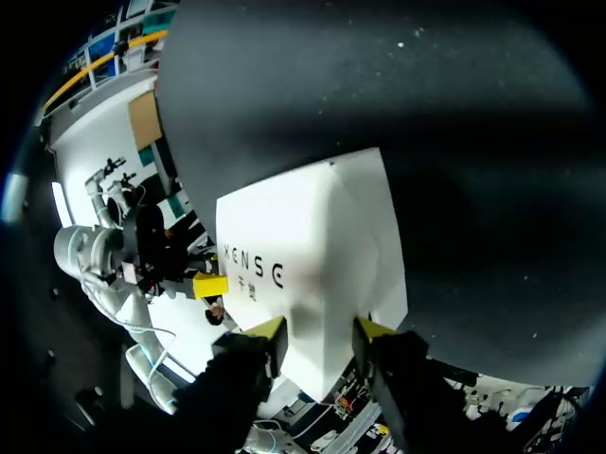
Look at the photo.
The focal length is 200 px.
Tell me how far into the scene the surface at (395, 284) sits, measured from the camera.
A: 13 cm B: 19 cm C: 28 cm D: 40 cm
A
nearer the camera? the surface at (394, 291) or the surface at (222, 268)
A: the surface at (394, 291) B: the surface at (222, 268)
A
What depth would a depth sensor at the camera report for the surface at (245, 294)?
A: 10 cm B: 17 cm
B
How far is the surface at (273, 224) from where the picture was taken?
A: 12 cm B: 6 cm
A
Need depth of the surface at (289, 321) from the camera.
A: 12 cm B: 6 cm
A
What is the depth value of the surface at (440, 285)?
A: 7 cm B: 12 cm C: 20 cm
B
how far the surface at (245, 294) from the surface at (395, 284)
A: 24 cm B: 13 cm
B
